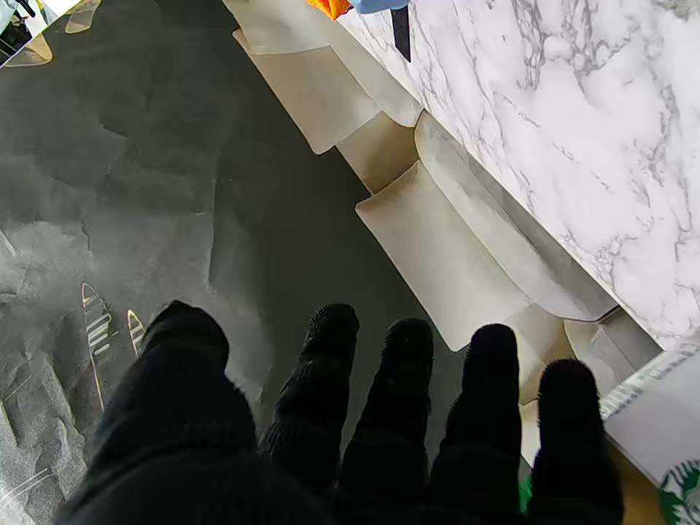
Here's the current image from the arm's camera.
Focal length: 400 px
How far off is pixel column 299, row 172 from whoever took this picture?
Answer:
roughly 0.734 metres
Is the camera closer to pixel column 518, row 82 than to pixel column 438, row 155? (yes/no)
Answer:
yes
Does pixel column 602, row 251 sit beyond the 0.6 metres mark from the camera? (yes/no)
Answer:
no
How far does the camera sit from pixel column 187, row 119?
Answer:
roughly 0.788 metres
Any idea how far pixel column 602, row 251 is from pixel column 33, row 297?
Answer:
roughly 0.961 metres
